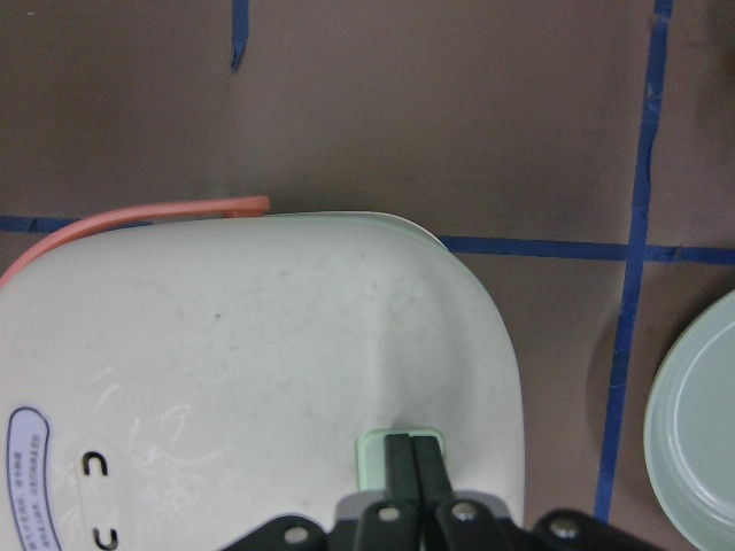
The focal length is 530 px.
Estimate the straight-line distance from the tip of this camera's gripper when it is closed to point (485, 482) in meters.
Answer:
0.023

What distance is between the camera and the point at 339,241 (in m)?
0.157

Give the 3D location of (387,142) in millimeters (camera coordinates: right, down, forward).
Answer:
(8, -79, 323)

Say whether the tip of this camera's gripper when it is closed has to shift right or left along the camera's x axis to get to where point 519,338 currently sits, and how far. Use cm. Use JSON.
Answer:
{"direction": "right", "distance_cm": 8.1}

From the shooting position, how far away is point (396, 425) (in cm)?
15.4

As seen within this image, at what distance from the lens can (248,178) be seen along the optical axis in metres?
0.333

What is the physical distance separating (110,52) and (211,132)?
0.261ft

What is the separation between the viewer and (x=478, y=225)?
0.326m

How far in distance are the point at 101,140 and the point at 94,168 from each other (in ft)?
0.060

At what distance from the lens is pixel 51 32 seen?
1.079ft

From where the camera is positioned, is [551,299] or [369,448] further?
[551,299]

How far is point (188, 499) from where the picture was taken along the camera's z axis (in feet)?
0.528

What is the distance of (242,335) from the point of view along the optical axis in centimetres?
15.3

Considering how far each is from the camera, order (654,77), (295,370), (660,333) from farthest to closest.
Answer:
(660,333)
(654,77)
(295,370)

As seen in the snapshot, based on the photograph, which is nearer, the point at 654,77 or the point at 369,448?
the point at 369,448

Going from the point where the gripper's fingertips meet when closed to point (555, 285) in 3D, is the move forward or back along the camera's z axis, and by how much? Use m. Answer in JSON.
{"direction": "forward", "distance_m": 0.168}

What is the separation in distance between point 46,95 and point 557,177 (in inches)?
12.72

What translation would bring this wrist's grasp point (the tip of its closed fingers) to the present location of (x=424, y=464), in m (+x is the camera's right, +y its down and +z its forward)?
(0.002, -0.009, -0.020)

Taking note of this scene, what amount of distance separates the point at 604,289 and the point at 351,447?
0.230m

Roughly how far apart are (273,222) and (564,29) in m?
0.233

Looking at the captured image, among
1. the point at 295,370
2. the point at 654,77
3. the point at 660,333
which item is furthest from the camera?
the point at 660,333

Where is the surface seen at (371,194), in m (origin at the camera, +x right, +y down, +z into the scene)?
(-0.002, -0.048, 0.329)

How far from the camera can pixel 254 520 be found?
0.160 m

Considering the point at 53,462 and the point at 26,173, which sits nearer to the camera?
the point at 53,462

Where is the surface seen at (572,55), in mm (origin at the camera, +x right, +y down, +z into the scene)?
(115, -125, 307)

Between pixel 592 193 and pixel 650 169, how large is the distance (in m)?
0.036

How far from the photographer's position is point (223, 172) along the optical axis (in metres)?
0.334
